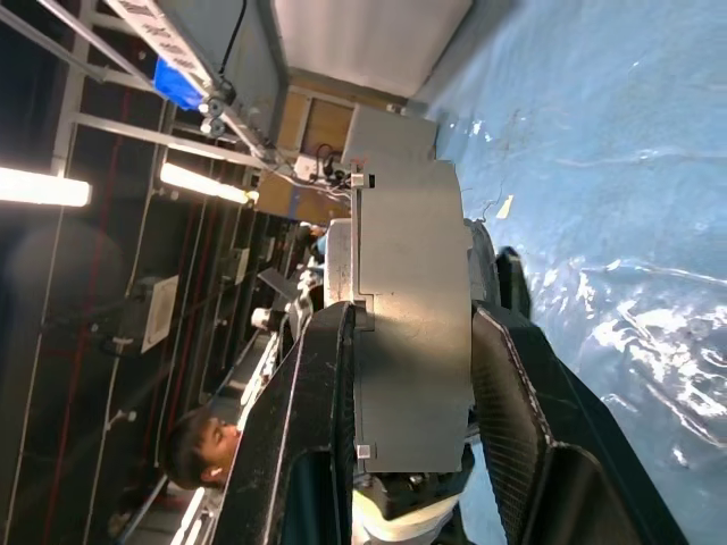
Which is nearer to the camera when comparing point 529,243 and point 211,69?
point 529,243

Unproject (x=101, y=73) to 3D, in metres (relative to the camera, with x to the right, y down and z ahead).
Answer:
(-0.658, -0.524, 1.137)

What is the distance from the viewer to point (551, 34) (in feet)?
1.386

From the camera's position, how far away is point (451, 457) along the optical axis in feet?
0.339

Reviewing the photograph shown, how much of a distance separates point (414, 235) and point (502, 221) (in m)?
0.363

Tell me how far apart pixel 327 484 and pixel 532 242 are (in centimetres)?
33.9

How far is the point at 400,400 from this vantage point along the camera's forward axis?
3.81 inches

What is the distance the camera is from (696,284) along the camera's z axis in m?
0.196

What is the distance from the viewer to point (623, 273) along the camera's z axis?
9.61 inches

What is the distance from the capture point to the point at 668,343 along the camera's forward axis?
20.4cm

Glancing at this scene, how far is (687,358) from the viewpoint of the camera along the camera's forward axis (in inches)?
7.57

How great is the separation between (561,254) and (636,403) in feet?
0.408

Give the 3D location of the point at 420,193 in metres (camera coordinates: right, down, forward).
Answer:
(0.015, -0.019, 0.105)

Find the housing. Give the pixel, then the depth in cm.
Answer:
(414, 341), 9.4 cm

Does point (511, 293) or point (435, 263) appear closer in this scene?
point (435, 263)

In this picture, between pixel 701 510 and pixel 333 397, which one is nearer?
pixel 333 397

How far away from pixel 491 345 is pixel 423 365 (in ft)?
0.057

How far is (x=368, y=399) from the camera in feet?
0.318

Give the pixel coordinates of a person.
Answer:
(199, 450)
